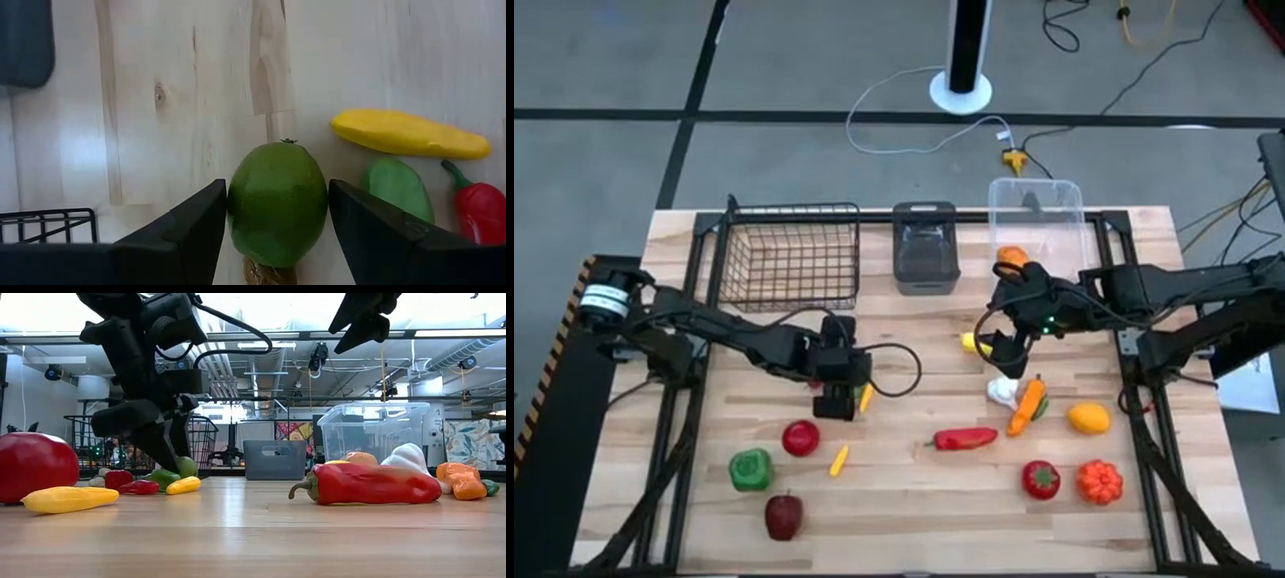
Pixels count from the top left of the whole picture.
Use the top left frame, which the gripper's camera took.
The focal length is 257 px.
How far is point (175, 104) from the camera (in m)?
0.157
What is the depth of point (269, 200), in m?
0.096
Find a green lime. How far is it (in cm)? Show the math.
Location: (277, 203)
Edge pixels: (277, 142), (277, 267)
Size in the image = 267 - 142 = 125 px
Real size: about 5.1 cm
Depth = focal length * real size / size in the image = 257 * 5.1 / 125 = 10.5 cm
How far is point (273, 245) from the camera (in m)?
0.097
